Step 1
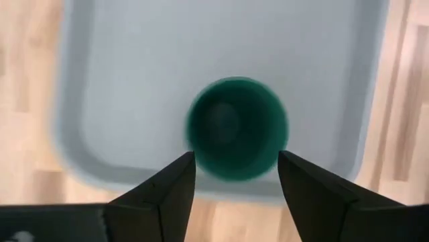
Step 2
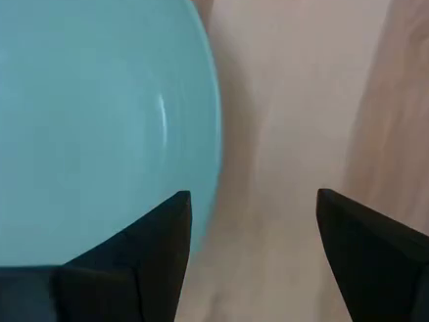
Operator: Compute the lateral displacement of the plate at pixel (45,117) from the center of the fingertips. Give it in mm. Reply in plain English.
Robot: Roughly 116 mm left.
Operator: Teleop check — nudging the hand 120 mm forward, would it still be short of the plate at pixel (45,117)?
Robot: nope
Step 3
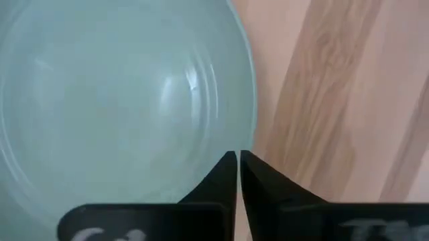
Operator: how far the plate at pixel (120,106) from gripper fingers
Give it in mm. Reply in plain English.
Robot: 113 mm in a straight line.
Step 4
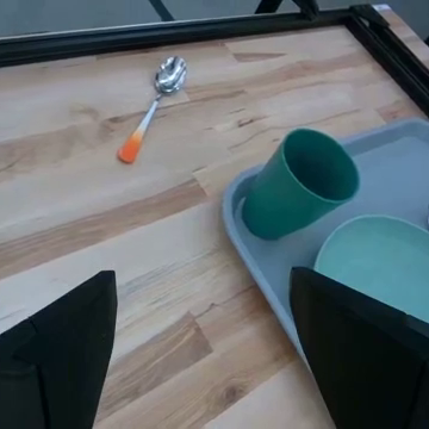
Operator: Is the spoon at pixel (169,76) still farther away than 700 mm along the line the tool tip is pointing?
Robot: nope
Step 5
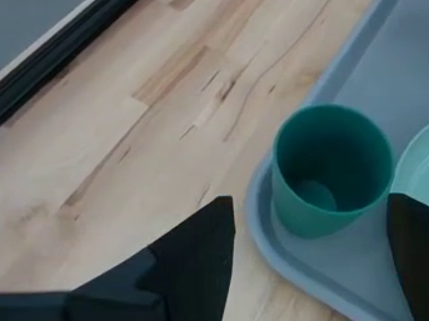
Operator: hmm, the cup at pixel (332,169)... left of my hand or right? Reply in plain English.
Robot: The cup at pixel (332,169)? right.
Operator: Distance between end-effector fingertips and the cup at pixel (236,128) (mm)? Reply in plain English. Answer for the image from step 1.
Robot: I estimate 151 mm.
